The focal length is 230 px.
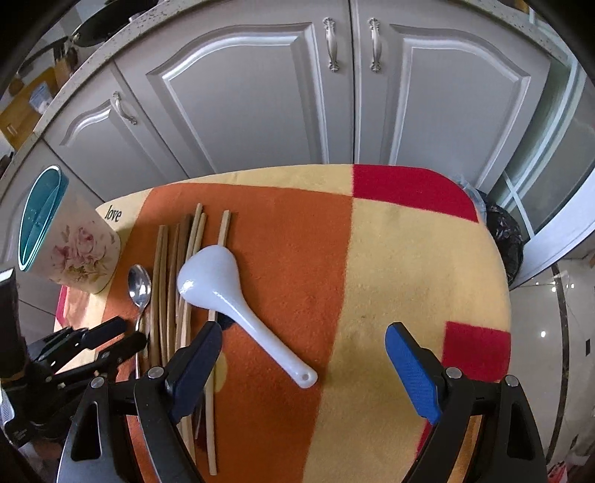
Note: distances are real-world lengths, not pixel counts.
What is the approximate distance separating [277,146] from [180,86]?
25.9cm

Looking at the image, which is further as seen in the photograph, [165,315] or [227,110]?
[227,110]

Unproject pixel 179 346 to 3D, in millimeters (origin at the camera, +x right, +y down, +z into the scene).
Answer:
(-99, 68, 161)

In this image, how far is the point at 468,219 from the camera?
17.1 cm

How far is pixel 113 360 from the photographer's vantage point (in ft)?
0.401

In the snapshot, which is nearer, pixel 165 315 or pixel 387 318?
pixel 387 318

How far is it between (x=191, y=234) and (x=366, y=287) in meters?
0.163

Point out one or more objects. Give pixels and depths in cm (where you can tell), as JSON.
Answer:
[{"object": "white ceramic spoon", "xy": [212, 275], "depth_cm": 16.9}, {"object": "cloth", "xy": [409, 260], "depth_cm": 16.6}, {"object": "dark bag", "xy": [502, 238]}]

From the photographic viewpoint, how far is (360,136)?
42.1cm

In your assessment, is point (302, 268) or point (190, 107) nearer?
point (302, 268)

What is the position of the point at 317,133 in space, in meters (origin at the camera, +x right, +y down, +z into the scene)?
(0.037, -0.276, 0.430)

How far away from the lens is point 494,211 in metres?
0.439

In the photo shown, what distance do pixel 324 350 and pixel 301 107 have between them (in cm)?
42.3

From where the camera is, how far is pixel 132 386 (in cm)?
6.3

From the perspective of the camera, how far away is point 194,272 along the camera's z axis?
6.72 inches

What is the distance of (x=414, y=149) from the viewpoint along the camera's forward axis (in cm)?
43.1

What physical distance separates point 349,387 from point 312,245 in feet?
0.367

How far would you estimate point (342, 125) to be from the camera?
40.2 centimetres
